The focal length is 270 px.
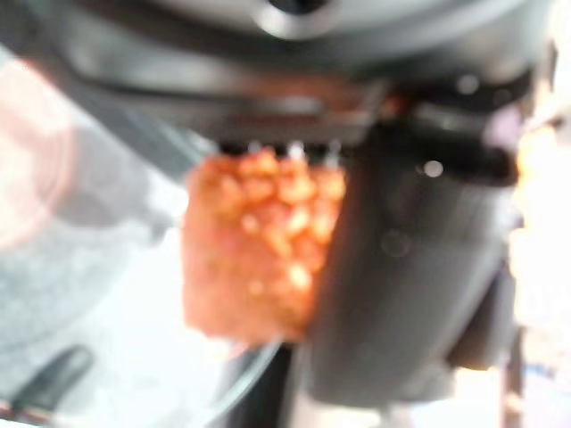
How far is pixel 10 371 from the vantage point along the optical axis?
39.7cm

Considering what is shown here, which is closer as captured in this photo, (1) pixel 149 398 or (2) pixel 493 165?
(2) pixel 493 165

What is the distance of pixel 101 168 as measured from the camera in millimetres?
499

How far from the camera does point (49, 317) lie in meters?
0.437

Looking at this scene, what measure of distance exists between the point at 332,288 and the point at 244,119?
0.200ft

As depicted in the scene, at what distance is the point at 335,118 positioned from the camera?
7.5 centimetres

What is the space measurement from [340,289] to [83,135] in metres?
0.593

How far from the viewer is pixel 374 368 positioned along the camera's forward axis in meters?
0.069

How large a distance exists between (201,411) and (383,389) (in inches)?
30.64

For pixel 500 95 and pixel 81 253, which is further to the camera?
pixel 81 253

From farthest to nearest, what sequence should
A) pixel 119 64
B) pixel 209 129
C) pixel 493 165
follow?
pixel 209 129
pixel 119 64
pixel 493 165

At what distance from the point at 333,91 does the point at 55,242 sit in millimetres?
564

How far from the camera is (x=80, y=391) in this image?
0.474 m

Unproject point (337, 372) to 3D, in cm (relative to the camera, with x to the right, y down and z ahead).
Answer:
(1.1, 4.1, 7.5)

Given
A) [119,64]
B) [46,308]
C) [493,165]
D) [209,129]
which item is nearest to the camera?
[493,165]

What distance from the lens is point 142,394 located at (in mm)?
559

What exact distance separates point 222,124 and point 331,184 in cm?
4.7

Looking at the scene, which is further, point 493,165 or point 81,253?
point 81,253

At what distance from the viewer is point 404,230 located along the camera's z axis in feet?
0.151

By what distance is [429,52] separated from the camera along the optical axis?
47 mm

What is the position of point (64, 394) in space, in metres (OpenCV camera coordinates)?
(-0.398, 0.290, 0.454)

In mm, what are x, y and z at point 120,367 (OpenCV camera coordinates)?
(-346, 280, 526)

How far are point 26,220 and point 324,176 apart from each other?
0.528m
